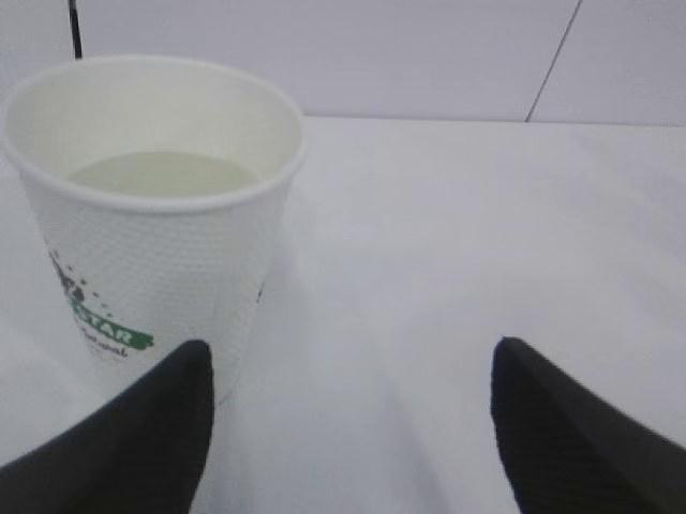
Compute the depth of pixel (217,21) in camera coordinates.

Close to 41.2 centimeters.

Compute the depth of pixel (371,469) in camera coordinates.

Close to 21.1 centimeters.

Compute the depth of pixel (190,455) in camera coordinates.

Close to 10.5 centimeters.

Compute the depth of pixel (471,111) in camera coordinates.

Close to 55.2 centimeters.

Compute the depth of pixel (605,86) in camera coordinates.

Close to 59.2 centimeters.

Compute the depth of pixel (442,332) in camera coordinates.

Close to 29.1 centimeters.

